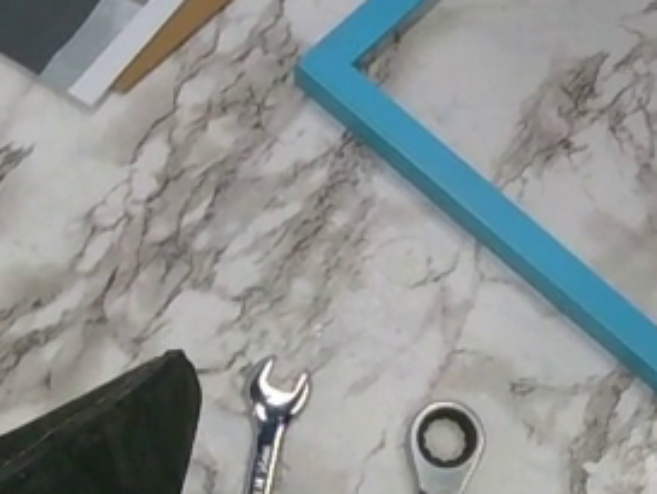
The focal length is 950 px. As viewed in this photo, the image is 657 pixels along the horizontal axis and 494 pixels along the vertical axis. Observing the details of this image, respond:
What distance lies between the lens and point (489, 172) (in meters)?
0.494

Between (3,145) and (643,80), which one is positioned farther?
(643,80)

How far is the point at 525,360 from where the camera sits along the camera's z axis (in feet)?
1.509

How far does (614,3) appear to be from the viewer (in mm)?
538

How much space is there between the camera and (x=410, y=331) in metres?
0.462

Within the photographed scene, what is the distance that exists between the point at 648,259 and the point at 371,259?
0.148m

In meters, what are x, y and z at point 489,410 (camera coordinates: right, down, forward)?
(0.078, 0.079, 0.450)

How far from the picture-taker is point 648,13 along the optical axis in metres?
0.538

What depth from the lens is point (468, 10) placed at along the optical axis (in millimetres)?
529

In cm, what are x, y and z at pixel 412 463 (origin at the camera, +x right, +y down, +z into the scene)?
(4.0, 10.1, 43.9)

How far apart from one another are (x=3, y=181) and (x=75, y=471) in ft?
1.272

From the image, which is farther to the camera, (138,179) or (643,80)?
(643,80)

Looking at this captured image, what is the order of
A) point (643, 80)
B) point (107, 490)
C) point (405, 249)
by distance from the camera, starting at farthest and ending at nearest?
point (643, 80) → point (405, 249) → point (107, 490)

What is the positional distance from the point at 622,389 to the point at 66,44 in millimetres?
326

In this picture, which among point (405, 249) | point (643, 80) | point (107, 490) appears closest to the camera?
point (107, 490)

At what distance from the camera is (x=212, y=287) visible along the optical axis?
46.4 cm

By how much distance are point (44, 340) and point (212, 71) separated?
0.158 m

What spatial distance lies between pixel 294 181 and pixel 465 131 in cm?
9.5

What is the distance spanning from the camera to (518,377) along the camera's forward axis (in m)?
0.457

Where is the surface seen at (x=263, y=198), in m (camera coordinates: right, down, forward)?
(-0.030, -0.024, 0.482)

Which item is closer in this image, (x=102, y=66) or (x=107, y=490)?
(x=107, y=490)

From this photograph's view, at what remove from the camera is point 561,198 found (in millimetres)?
492

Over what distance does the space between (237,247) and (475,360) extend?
0.420 feet
